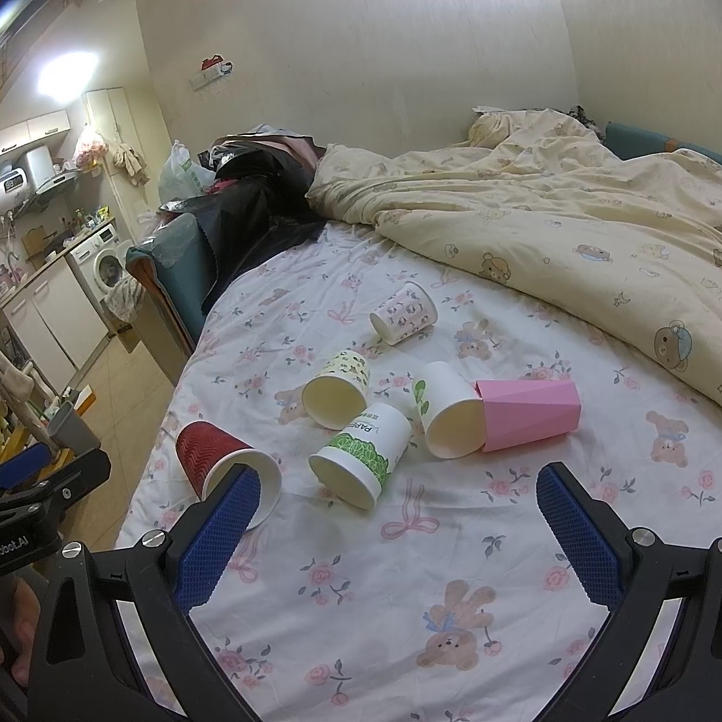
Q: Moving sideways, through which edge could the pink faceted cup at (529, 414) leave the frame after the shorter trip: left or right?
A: right
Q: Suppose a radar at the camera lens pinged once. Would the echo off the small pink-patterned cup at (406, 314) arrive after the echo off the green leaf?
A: yes
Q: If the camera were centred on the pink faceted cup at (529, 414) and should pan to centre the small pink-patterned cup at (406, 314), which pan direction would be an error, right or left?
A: right
